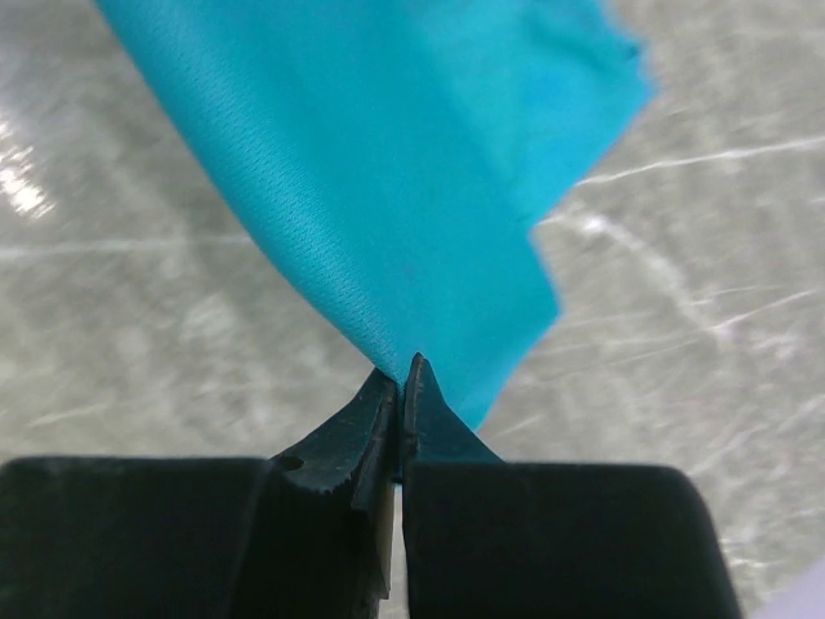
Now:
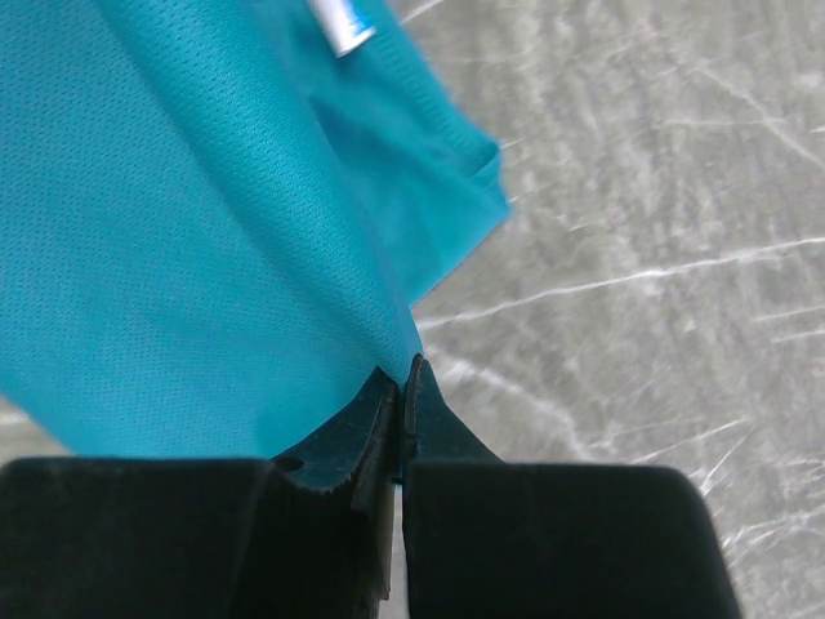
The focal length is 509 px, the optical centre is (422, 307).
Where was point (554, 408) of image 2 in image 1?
[666, 265]
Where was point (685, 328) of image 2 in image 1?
[759, 203]
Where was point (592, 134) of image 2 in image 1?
[682, 38]
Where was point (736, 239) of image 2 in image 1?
[792, 129]
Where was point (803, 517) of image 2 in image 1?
out of view
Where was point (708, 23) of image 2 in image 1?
out of view
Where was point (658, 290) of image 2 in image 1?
[736, 169]
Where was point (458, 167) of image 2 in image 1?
[595, 54]
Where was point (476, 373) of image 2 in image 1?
[607, 229]
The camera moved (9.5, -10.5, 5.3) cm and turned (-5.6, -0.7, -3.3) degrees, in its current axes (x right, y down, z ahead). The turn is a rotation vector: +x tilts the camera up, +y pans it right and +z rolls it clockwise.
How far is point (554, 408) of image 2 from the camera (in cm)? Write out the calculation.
In image 1: (666, 265)
Lens distortion: small
Without the rotation = (666, 265) rotated by (5.6, 0.7, 3.3) degrees = (680, 229)
Disparity in y = 229 - 408 = -179 px
Pixels from centre = 229 - 307 = -78 px
Depth = (focal length · move down - pixels from centre · move ahead) / disparity = (509 · (-10.5) - (-78) · 5.3) / (-179) = (-5344.5 - (-413.4)) / (-179) = -4931.1 / (-179) = 27.5 cm
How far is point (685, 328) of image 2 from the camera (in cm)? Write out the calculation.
In image 1: (759, 203)
Lens distortion: small
Without the rotation = (759, 203) rotated by (5.6, 0.7, 3.3) degrees = (783, 170)
Disparity in y = 170 - 328 = -158 px
Pixels from centre = 170 - 307 = -137 px
Depth = (focal length · move down - pixels from centre · move ahead) / disparity = (509 · (-10.5) - (-137) · 5.3) / (-158) = (-5344.5 - (-726.1)) / (-158) = -4618.4 / (-158) = 29.2 cm
